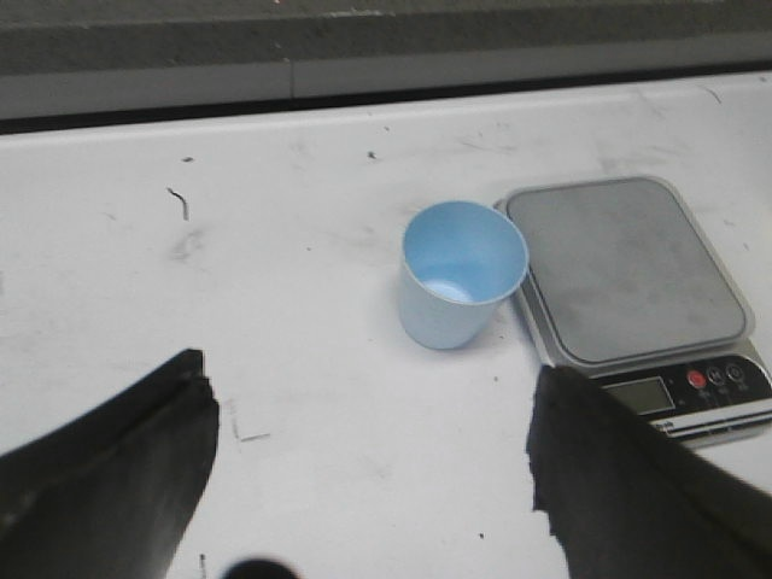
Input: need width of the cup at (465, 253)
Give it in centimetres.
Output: Best guess: 7.0 cm.
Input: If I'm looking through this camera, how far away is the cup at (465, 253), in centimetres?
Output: Somewhere near 40.2 cm.
